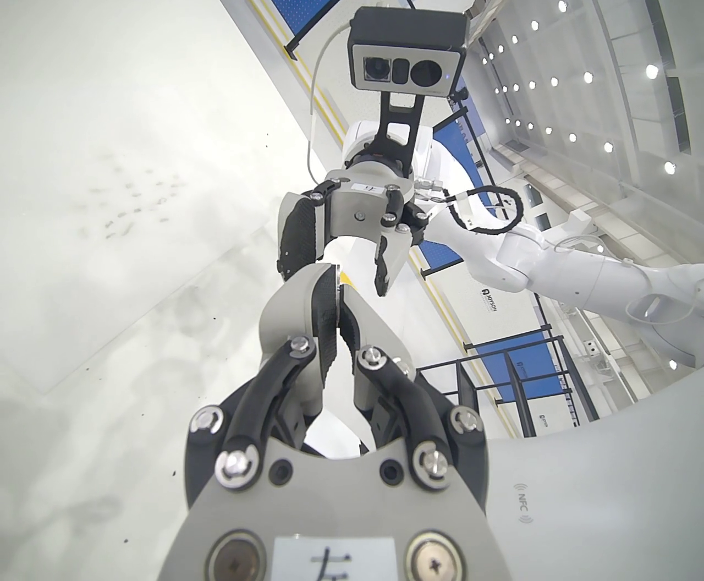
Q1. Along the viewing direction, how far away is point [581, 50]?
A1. 363.1 centimetres.

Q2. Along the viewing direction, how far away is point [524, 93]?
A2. 532.1 centimetres.

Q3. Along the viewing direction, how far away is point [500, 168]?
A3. 578.9 centimetres.

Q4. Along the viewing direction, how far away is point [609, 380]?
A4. 419.3 centimetres.

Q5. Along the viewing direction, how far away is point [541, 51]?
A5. 436.9 centimetres.

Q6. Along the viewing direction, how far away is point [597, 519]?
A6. 21.4 centimetres.

